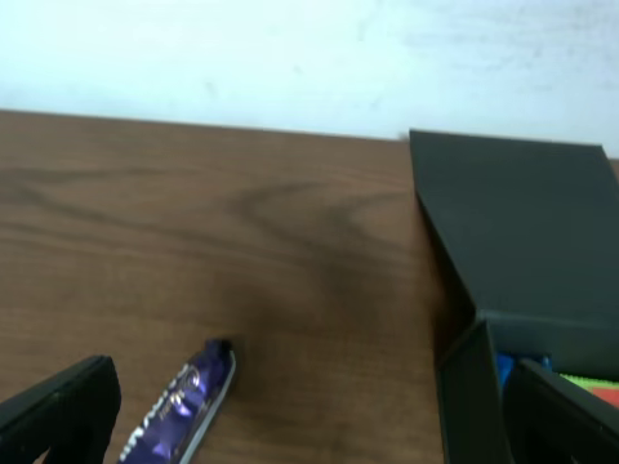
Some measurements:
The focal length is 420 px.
Q1. Pixel (613, 409): more than 200 millimetres from the lens or not? (yes/no)
A1. no

Q2. Give the depth of pixel (586, 201) relative to the camera. Roughly is fine. Say it as you would aloud.
A2. three hundred eighty-two millimetres

Q3. What is the depth value of the box lid at (537, 245)? Roughly is fine. Say it as you would aloud.
A3. two hundred ninety-seven millimetres

Q4. Kindly provide the distance between the purple bar at (181, 405) and the box lid at (537, 245). Roughly is fine. Say it as you would aloud.
A4. two hundred fifty-nine millimetres

Q5. Tell me how far into the scene the purple bar at (181, 405) sits, measured from the camera. Roughly is fine. Say it as you would aloud.
A5. two hundred forty-two millimetres

Q6. Which one is more distant from the lens: pixel (94, 444) or pixel (285, 358)?
A6. pixel (285, 358)

